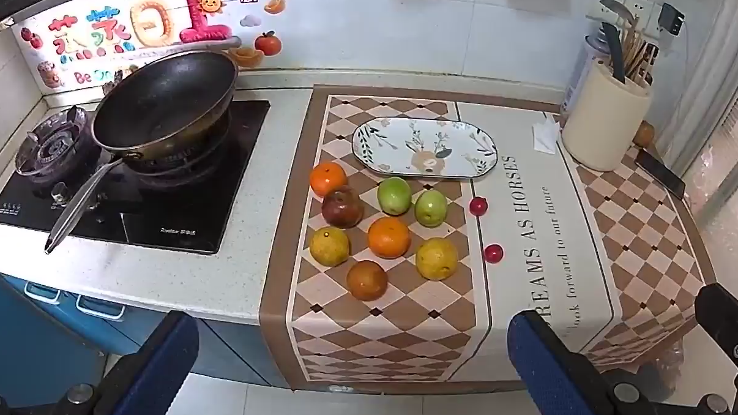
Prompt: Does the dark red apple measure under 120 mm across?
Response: yes

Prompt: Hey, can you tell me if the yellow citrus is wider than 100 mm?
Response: no

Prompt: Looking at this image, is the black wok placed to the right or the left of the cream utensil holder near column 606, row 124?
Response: left

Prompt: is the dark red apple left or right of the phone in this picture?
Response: left

